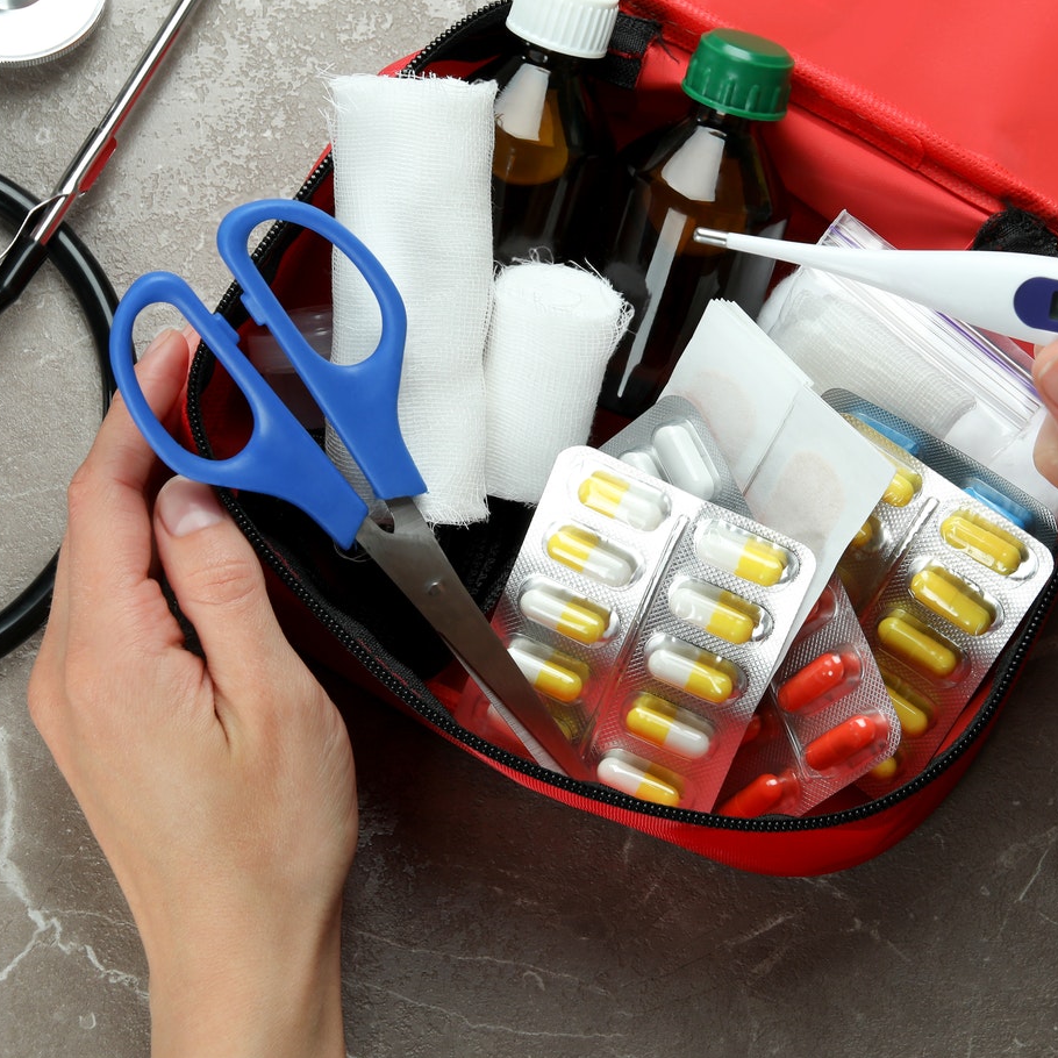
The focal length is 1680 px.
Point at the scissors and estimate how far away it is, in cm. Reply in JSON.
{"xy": [362, 436], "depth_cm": 38.5}
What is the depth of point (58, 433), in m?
0.482
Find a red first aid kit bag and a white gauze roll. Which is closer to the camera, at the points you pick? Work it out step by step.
Red first aid kit bag: pixel (922, 15), depth ≈ 45.0 cm
White gauze roll: pixel (427, 262), depth ≈ 40.8 cm
Depths: 40.8 < 45.0
Answer: white gauze roll
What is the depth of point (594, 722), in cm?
40.8
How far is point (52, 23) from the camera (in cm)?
48.1
